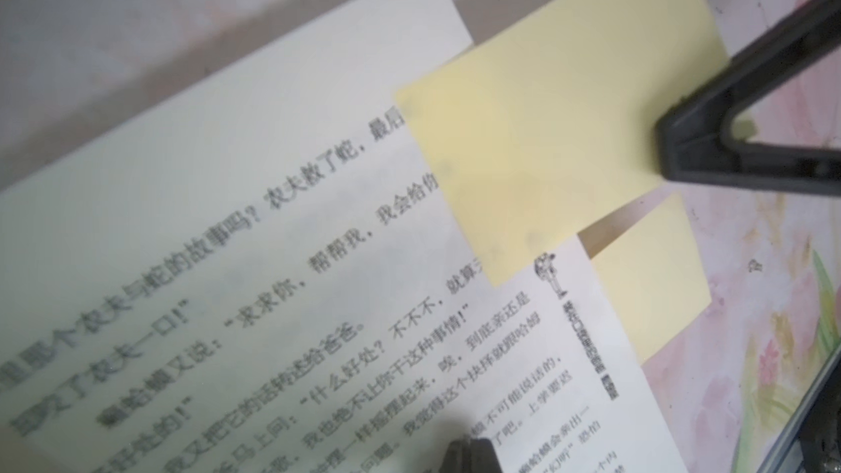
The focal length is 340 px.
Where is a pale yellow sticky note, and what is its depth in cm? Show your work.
Position in the image: (531, 121)
Endpoints: (443, 191), (715, 27)
Size in pixels = √((715 - 443)² + (191 - 27)²) = 318 px
True size ≈ 8.4 cm
Depth = focal length × true size / size in pixels = 340 × 8.4 / 318 = 9.0 cm
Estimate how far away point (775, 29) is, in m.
0.076
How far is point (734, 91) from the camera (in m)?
0.080
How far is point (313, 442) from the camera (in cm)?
8.3
